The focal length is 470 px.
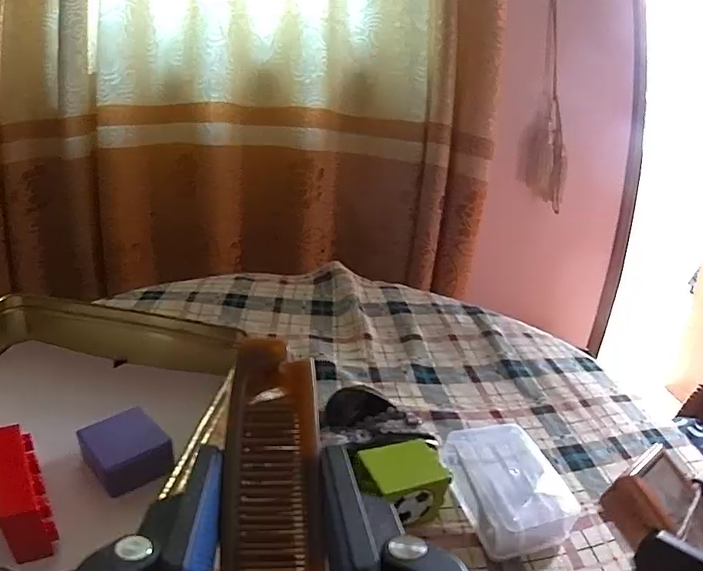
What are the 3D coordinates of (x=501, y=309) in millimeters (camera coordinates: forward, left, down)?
(995, -334, 46)

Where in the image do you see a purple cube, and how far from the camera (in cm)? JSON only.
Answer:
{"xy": [124, 451], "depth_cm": 19.0}

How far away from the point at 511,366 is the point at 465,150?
429mm

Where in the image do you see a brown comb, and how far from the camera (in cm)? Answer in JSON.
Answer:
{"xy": [275, 530], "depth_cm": 9.4}

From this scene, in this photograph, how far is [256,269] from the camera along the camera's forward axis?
0.75 meters

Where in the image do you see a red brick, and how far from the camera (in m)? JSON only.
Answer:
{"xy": [19, 503], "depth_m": 0.132}

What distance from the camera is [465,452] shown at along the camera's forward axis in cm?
23.4

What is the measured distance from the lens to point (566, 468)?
0.849ft

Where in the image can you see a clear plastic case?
(513,498)

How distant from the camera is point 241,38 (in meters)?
0.62

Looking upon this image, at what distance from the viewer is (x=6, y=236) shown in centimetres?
60.6

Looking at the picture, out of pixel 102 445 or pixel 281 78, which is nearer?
pixel 102 445

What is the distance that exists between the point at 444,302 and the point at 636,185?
836 mm

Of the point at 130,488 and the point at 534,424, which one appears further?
the point at 534,424

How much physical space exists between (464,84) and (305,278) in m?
0.42

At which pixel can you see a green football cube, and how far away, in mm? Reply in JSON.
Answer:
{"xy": [401, 476], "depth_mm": 204}

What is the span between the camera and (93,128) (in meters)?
0.59

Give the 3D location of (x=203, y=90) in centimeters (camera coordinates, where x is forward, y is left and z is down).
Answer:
(61.4, 20.2, -29.0)

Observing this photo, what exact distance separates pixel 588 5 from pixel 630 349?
3.041 feet

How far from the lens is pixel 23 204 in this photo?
0.60 m

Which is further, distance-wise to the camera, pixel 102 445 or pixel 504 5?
pixel 504 5

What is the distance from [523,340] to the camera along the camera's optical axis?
0.41 meters
